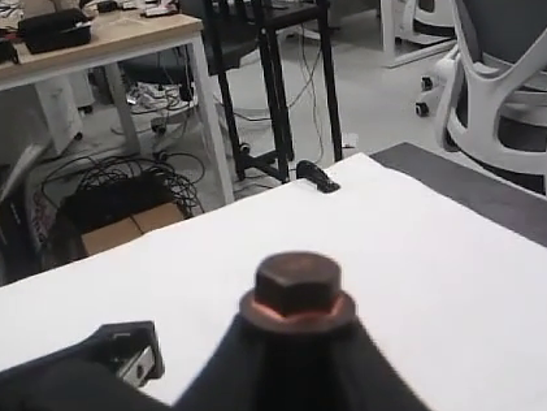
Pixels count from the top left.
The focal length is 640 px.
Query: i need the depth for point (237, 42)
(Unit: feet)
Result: 7.3 ft
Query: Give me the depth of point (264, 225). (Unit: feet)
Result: 2.2 ft
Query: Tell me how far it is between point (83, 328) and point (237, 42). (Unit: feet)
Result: 5.9 ft
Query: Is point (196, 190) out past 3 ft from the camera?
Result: yes
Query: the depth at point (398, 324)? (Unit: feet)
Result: 1.7 ft
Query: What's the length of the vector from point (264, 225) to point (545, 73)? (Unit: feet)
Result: 3.0 ft
